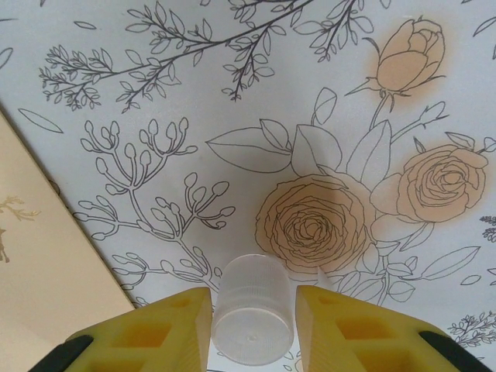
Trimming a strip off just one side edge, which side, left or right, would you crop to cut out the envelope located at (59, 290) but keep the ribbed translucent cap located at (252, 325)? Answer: Left
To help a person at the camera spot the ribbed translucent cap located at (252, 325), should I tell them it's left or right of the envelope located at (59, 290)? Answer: Right
